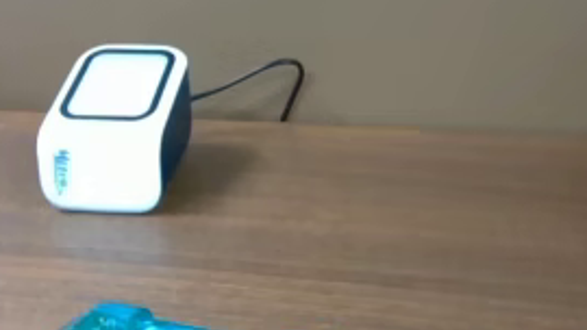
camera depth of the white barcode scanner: 19.0 inches
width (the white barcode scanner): 4.1 inches
